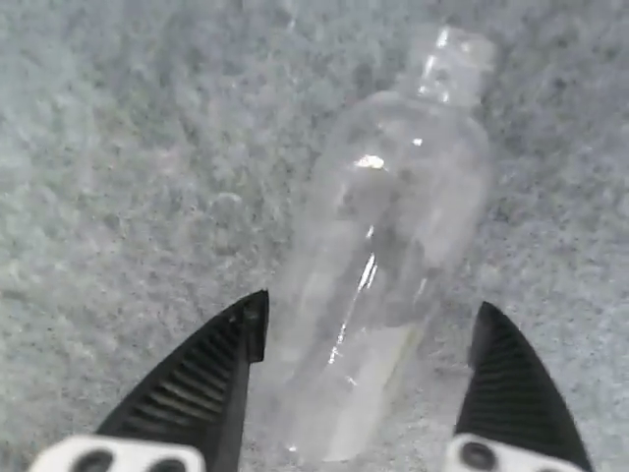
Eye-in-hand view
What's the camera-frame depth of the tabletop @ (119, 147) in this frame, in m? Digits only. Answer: 0.131
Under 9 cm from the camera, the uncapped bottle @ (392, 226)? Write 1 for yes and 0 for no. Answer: 0
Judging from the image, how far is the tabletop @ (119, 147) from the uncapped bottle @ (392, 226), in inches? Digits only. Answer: 3.3
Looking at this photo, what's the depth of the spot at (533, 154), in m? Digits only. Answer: 0.132
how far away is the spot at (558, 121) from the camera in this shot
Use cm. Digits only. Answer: 12.8
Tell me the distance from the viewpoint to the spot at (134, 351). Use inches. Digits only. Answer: 6.2
